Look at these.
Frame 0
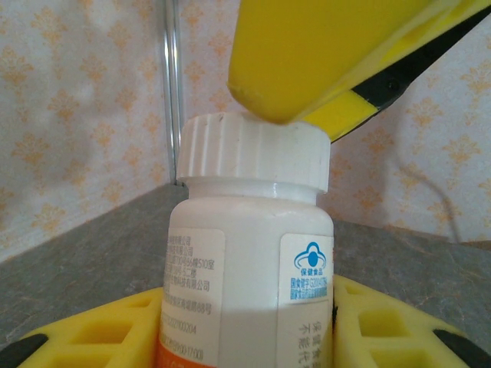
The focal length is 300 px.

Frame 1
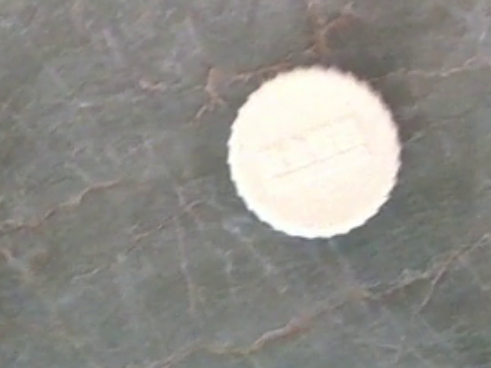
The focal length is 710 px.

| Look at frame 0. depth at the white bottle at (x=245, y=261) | 2.6 inches. |
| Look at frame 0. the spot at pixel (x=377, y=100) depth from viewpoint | 5.2 inches. |
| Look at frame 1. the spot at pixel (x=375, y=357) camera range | 7.6 inches. |
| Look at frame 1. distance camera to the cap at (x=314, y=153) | 6.7 inches. |
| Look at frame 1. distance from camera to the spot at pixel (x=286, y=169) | 6.7 inches. |
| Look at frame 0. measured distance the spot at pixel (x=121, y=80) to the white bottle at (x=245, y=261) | 25.8 inches. |
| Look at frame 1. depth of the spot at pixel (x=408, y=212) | 7.2 inches. |
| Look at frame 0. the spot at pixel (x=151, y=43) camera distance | 26.7 inches. |
